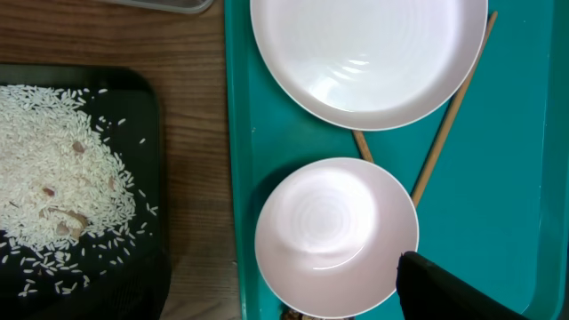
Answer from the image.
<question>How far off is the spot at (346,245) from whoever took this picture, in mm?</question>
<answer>251 mm</answer>
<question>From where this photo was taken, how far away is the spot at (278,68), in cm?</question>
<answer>22.2 cm</answer>
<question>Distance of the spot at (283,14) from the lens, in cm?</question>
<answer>22.4 cm</answer>
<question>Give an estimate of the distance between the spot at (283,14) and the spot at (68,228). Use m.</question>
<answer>0.239 m</answer>
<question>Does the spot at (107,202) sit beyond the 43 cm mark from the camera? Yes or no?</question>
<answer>No</answer>
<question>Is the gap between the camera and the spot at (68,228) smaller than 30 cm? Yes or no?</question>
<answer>Yes</answer>
